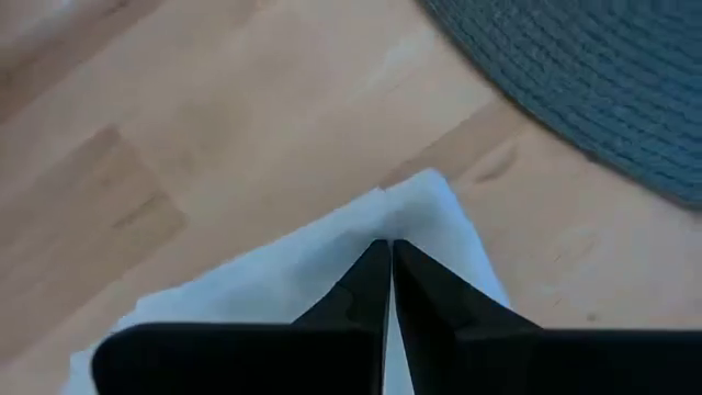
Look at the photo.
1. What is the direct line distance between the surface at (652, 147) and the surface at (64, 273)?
0.214 m
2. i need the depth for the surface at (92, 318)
0.120 m
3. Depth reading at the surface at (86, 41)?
0.131 m
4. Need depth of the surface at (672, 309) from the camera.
0.124 m
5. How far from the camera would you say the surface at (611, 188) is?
0.129 m
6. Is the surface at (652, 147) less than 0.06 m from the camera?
No
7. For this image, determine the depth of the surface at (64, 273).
0.121 m
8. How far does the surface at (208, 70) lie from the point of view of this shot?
0.131 m
